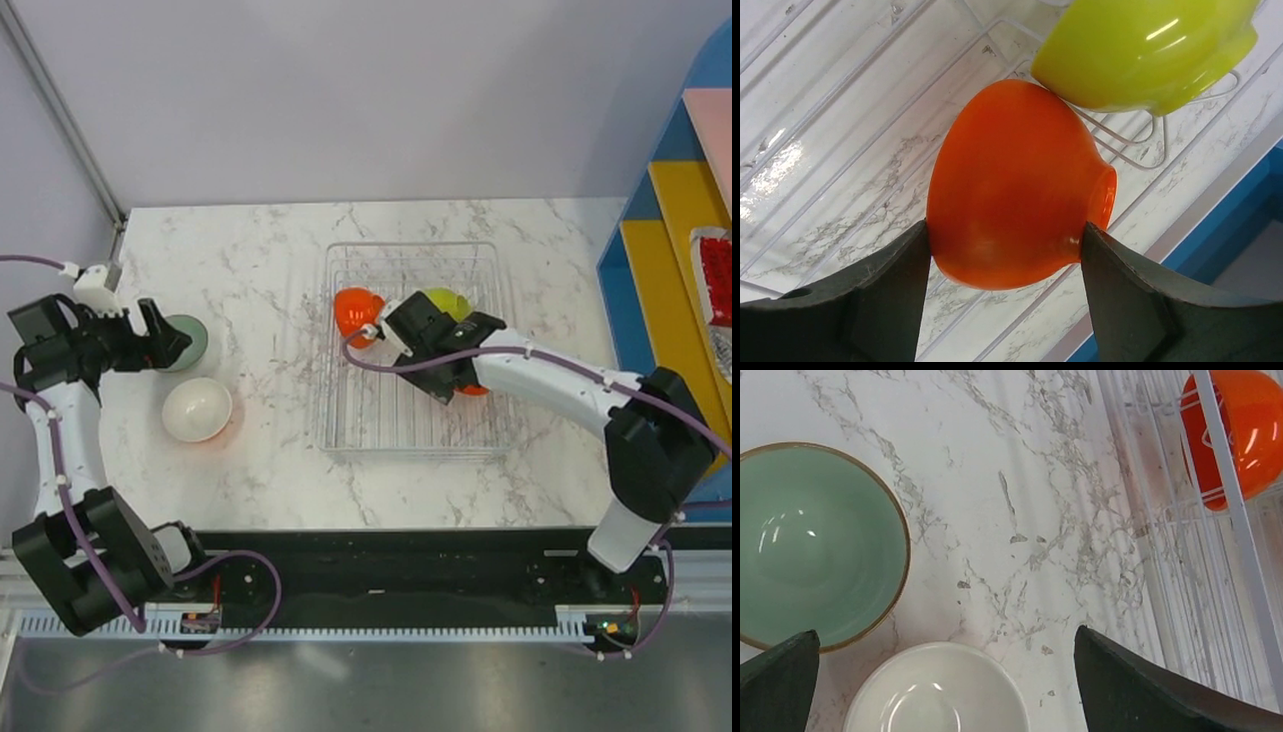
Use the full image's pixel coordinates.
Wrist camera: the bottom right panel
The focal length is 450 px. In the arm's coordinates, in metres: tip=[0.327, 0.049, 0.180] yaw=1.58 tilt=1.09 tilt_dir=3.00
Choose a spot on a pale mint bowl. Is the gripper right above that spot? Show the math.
Pale mint bowl: at (794, 542)
Going straight down, the gripper lands at: (878, 655)
Error right in the picture ~ -0.059 m
Error up in the picture ~ 0.070 m
Picture right, in the arm's axes = (cos(yaw), sin(yaw)) = (cos(1.58), sin(1.58)) = (-0.009, 1.000)
Picture up, in the arm's axes = (-sin(yaw), cos(yaw)) = (-1.000, -0.009)
Move = error right * picture right + error up * picture up = -0.059 * (-0.009, 1.000) + 0.070 * (-1.000, -0.009) = (-0.069, -0.060) m
New position = tip + move = (0.327, 0.049) + (-0.069, -0.060) = (0.258, -0.011) m
Length of the move = sqrt((-0.069)**2 + (-0.060)**2) = 0.091 m
Lined up (within 0.02 m)? 0.091 >= 0.02, so no
